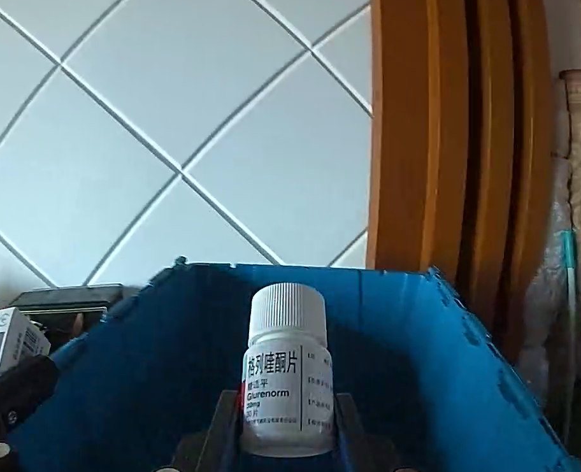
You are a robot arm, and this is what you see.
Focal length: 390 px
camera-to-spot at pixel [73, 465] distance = 0.254 m
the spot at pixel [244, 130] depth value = 0.873 m
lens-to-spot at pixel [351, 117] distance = 0.909 m
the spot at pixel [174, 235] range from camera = 0.888 m
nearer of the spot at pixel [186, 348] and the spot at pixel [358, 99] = The spot at pixel [186, 348]
